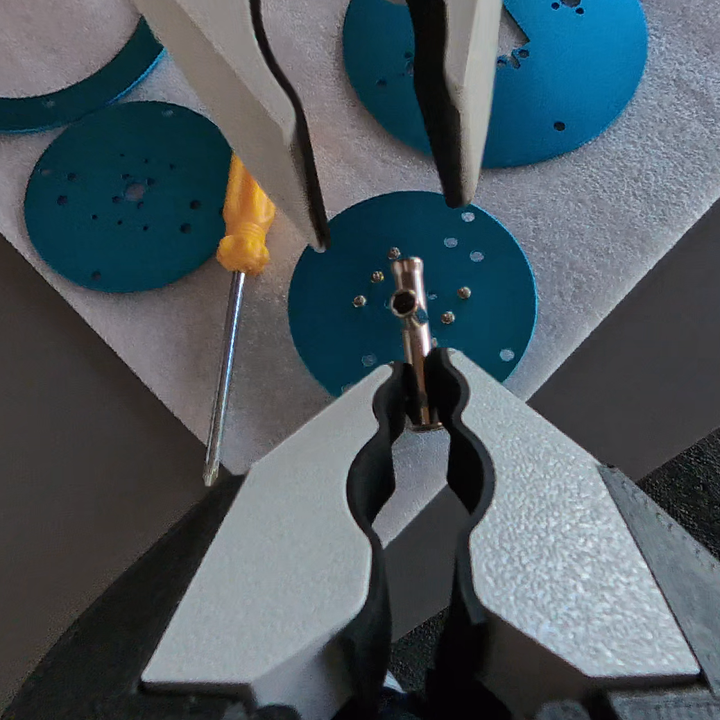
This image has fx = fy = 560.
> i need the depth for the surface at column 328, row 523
8.4 centimeters.
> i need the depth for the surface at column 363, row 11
24.3 centimeters.
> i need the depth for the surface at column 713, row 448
80.9 centimeters.
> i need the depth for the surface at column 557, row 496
8.5 centimeters.
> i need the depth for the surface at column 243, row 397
19.6 centimeters.
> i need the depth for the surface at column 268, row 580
7.5 centimeters.
